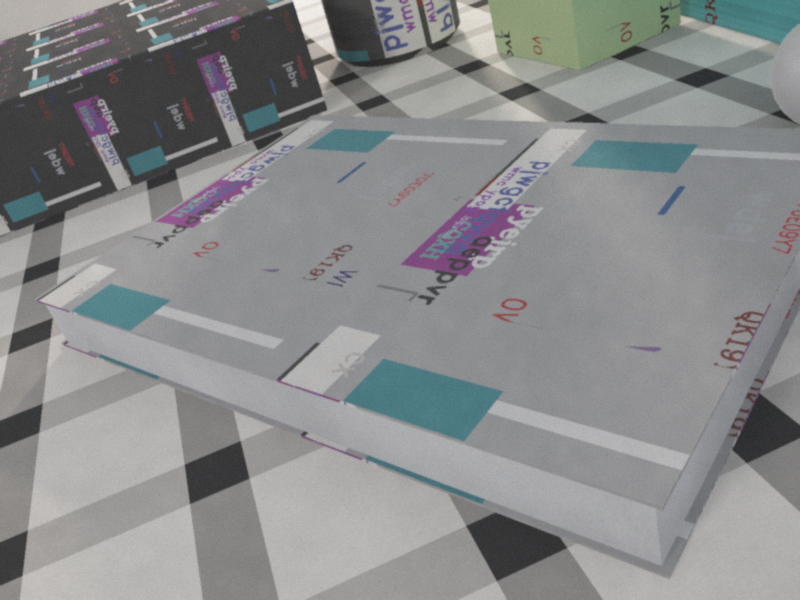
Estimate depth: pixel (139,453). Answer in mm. 218
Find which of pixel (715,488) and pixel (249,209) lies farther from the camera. pixel (249,209)
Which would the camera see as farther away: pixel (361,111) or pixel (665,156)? pixel (361,111)
